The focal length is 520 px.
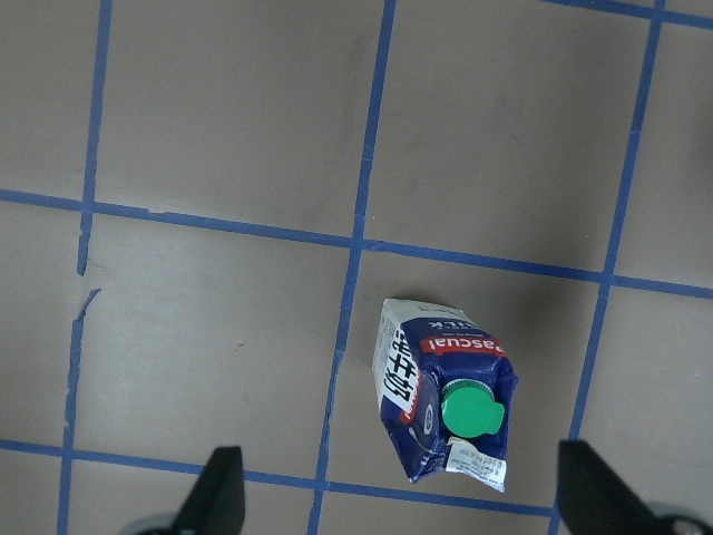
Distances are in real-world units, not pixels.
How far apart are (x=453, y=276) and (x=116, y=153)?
328 millimetres

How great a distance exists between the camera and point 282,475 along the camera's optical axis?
20.11 inches

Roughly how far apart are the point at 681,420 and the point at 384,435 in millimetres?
295

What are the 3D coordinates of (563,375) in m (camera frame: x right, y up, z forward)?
(0.199, -0.105, 0.504)

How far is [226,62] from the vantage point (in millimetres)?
458

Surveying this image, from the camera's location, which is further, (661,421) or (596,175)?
(661,421)

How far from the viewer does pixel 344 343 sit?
1.625ft

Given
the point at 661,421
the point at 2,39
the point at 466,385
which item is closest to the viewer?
the point at 466,385

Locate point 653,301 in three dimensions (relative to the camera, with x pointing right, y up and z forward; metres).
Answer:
(0.283, -0.033, 0.496)

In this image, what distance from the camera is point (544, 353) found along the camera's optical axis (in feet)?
1.644

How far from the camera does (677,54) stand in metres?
0.466

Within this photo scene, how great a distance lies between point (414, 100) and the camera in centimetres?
46.6

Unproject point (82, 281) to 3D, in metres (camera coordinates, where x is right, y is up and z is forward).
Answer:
(-0.256, -0.013, 0.481)

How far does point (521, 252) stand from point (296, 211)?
0.214 metres

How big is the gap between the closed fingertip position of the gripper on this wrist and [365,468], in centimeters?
38.0

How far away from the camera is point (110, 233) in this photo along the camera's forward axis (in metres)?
0.475

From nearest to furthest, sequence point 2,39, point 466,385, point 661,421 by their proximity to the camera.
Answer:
1. point 466,385
2. point 2,39
3. point 661,421

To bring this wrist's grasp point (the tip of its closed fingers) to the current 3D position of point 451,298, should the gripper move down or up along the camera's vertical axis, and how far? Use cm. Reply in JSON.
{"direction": "up", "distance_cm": 2.9}

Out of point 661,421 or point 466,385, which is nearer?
point 466,385

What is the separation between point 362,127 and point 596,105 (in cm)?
21.4

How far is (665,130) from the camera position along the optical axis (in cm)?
47.5

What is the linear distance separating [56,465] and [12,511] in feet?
0.224

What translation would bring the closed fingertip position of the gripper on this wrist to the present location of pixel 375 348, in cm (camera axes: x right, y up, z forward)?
(0.5, -1.9, 33.2)

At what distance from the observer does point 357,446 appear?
50.9cm

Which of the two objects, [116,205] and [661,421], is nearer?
[116,205]

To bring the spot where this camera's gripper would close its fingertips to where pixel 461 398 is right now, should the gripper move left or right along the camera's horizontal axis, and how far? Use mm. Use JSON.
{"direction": "right", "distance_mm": 48}

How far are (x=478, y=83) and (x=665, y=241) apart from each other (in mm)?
232
